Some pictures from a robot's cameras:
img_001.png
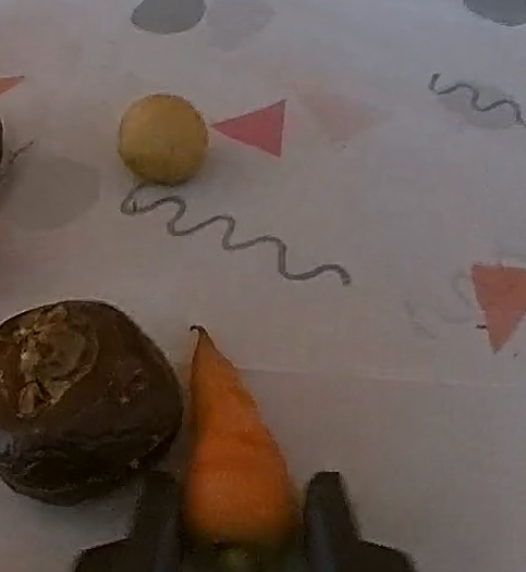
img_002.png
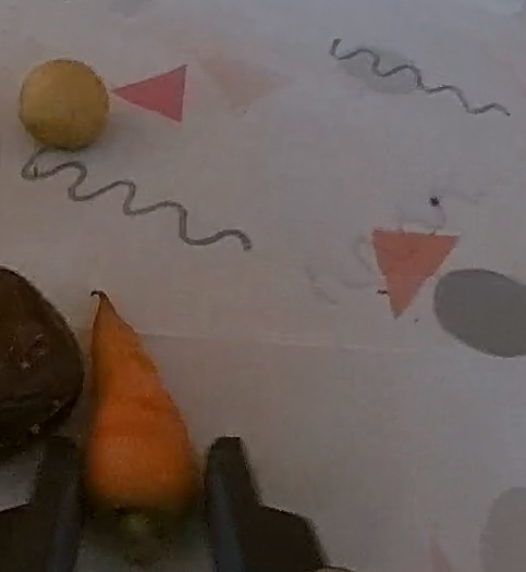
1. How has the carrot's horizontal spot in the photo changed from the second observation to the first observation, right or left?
right
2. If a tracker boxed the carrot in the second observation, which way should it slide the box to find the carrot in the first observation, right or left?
right
